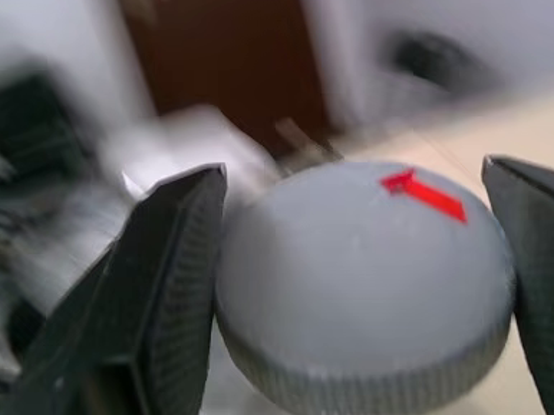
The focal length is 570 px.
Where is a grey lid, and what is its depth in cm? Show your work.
Position in the image: (365, 303)
Edge pixels: (217, 292), (513, 292)
Size in the image = 513 - 217 = 296 px
True size ≈ 4.3 cm
Depth = focal length × true size / size in the image = 570 × 4.3 / 296 = 8.3 cm
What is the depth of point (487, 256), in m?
0.085
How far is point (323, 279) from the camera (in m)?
0.082
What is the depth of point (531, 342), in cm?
8.1
